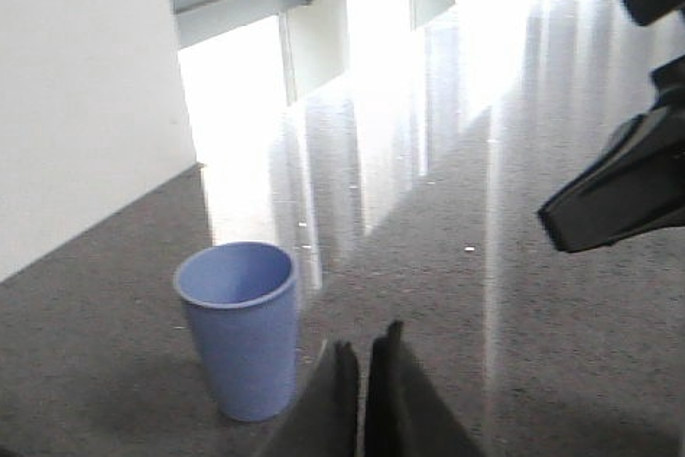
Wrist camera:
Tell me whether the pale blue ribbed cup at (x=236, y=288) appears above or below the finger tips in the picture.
Above.
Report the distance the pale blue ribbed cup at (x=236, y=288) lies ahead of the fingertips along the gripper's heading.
About 14.3 inches.
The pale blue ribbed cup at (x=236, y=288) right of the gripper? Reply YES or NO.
NO.
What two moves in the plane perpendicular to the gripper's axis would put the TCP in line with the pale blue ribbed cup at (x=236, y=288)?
Left by 3.5 inches / down by 7.0 inches.
